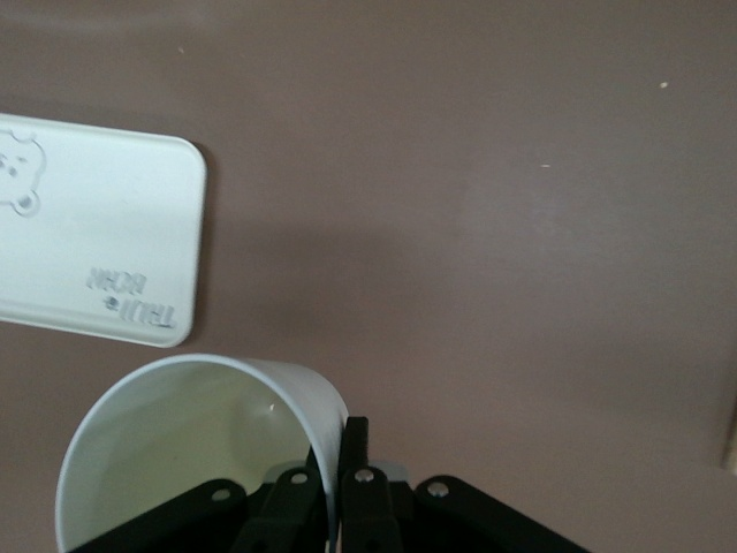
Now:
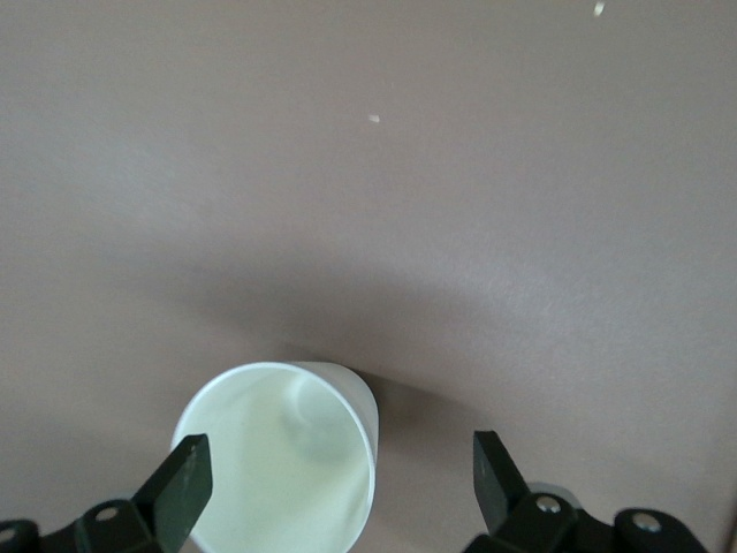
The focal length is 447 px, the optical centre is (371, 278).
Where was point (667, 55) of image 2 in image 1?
[705, 110]
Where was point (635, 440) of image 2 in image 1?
[708, 310]
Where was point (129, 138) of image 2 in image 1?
[400, 202]
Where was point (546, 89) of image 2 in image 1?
[642, 138]
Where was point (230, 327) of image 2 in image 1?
[488, 298]
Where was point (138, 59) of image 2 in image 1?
[394, 153]
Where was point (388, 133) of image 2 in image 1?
[559, 176]
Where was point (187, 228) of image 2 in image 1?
[449, 249]
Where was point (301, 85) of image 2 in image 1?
[502, 155]
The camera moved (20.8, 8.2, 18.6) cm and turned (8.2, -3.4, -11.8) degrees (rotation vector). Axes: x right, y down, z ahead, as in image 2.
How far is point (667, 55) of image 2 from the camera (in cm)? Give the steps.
In image 1: (705, 110)
Lens distortion: small
Without the rotation = (705, 110) rotated by (-8.2, 3.4, 11.8) degrees = (758, 247)
Shift in y = 247 − 55 = 192 px
Pixels from centre = 247 − 278 = -31 px
Depth = (focal length × move down − pixels from centre × move ahead) / shift = (447 × 8.2 − (-31) × 18.6) / 192 = (3665.4 − (-576.6)) / 192 = 4242 / 192 = 22.1 cm
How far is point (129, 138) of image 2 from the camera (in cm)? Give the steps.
In image 1: (400, 202)
Lens distortion: small
Without the rotation = (400, 202) rotated by (-8.2, 3.4, 11.8) degrees = (434, 276)
Shift in x = 434 − 129 = 305 px
Pixels from centre = 434 − 371 = 63 px
Depth = (focal length × move right − pixels from centre × move ahead) / shift = (447 × 20.8 − 63 × 18.6) / 305 = (9297.6 − 1171.8) / 305 = 8125.8 / 305 = 26.6 cm
